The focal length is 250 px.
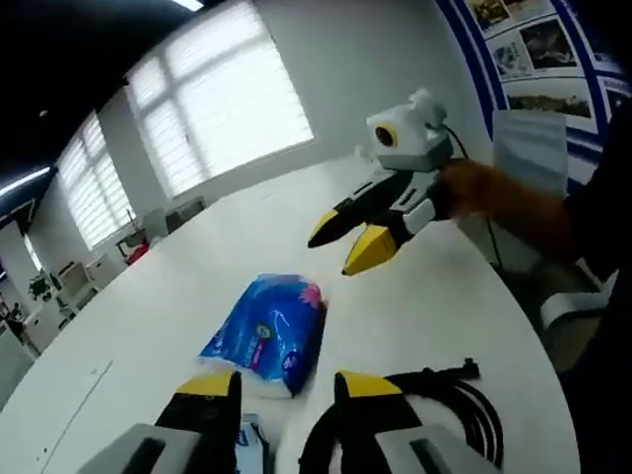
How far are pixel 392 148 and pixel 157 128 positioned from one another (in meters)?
2.829

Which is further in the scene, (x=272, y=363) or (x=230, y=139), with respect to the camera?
(x=230, y=139)

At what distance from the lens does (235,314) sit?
21.1 cm

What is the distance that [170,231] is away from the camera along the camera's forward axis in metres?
1.913

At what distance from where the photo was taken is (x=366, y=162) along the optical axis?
1113 millimetres

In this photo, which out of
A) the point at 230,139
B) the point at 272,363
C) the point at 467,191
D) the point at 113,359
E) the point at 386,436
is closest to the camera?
the point at 386,436

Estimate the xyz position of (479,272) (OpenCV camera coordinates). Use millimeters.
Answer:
(190, 36, 238)

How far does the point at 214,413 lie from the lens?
64 millimetres

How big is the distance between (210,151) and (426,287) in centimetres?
242.3

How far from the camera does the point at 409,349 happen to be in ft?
0.611

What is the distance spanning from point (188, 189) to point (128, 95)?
155.0 centimetres

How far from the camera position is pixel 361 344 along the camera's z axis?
209 mm

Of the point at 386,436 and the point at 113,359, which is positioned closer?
the point at 386,436

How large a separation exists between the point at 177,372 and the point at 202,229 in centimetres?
77.2

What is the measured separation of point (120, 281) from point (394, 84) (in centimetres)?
223.3

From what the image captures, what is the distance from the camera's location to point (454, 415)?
116 millimetres

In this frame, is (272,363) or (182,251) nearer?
(272,363)

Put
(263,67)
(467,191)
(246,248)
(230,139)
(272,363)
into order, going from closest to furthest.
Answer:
1. (272,363)
2. (467,191)
3. (246,248)
4. (263,67)
5. (230,139)

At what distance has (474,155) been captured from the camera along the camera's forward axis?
1.795 meters

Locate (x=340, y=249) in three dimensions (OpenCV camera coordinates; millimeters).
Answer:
(40, 19, 395)

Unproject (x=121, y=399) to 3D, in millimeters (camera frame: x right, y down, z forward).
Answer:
(-250, 206, 192)

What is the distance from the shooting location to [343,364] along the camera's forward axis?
195mm

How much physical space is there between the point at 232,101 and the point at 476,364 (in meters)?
2.430
